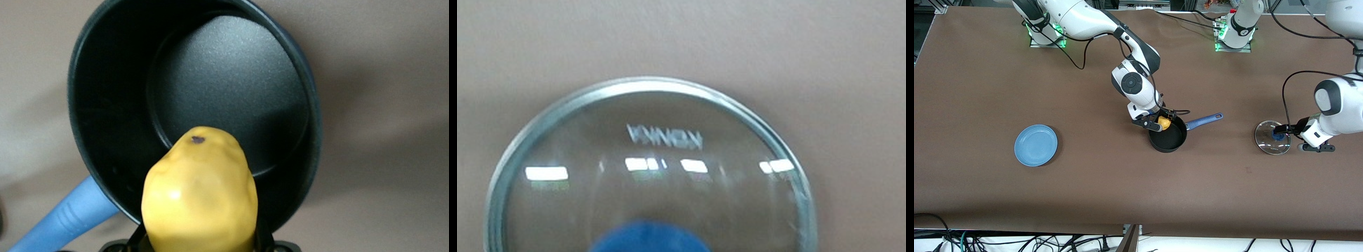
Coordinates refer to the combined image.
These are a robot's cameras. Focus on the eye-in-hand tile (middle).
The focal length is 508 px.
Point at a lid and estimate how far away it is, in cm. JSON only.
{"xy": [652, 232], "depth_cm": 21.6}
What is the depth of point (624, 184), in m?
0.262
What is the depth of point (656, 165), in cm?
26.0
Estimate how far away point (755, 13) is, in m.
0.248
